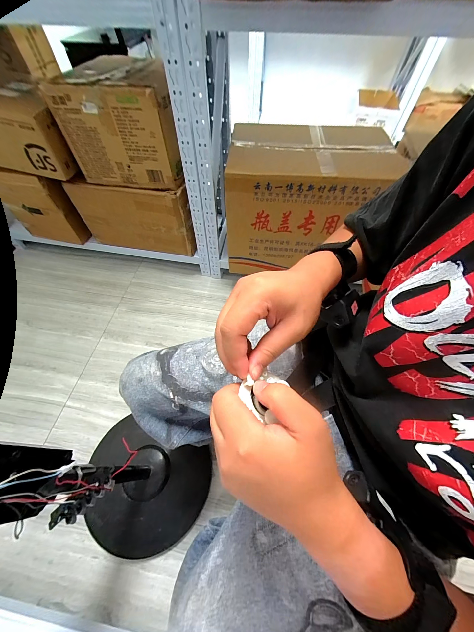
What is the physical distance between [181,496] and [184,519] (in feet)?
0.198

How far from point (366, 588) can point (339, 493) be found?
0.057 metres

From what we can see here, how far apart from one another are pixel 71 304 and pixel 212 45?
4.004 ft

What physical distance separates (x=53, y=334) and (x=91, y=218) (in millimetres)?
567

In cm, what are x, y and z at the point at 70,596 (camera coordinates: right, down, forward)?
(-46.7, 78.7, 66.1)

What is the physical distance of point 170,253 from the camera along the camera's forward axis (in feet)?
3.873

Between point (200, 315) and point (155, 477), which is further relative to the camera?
point (200, 315)

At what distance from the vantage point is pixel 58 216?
106.8cm

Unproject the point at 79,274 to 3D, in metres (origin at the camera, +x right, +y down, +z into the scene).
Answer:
(-0.861, -0.226, 1.288)

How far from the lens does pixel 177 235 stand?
1062mm

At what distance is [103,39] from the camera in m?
1.012

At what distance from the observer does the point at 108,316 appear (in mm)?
1151

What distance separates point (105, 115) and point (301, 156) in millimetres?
660

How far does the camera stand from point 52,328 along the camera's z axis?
1121 mm

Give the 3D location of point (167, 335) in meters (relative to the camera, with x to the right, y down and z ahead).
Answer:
(-0.324, 0.090, 1.096)

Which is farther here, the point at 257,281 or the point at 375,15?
the point at 375,15

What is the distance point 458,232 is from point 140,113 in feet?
2.923

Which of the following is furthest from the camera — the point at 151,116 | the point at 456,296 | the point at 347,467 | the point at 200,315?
the point at 200,315

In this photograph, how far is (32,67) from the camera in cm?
108.8

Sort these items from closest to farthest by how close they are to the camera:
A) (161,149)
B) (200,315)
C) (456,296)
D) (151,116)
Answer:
(456,296) → (151,116) → (161,149) → (200,315)

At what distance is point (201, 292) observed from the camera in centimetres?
122.1

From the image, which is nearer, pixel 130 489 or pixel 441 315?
pixel 441 315

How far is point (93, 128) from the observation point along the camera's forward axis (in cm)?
76.3
